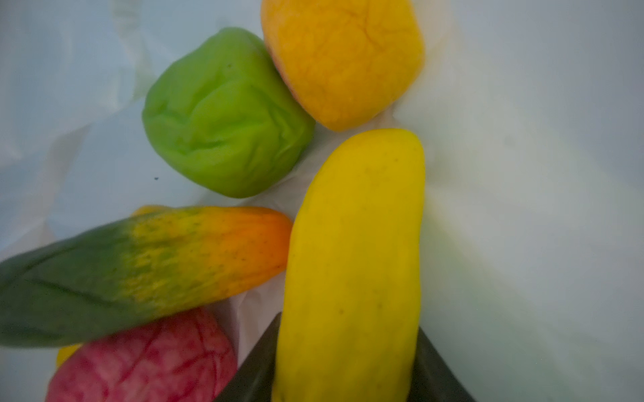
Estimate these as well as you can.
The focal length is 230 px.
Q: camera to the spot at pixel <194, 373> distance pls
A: approx. 3.9 in
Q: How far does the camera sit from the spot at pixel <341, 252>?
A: approx. 2.6 in
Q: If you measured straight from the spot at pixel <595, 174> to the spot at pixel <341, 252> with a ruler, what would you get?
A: approx. 3.8 in
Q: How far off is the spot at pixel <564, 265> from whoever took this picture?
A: approx. 3.2 in
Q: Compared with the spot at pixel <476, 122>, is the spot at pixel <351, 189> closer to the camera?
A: yes
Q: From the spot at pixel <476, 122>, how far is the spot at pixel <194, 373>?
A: approx. 6.5 in
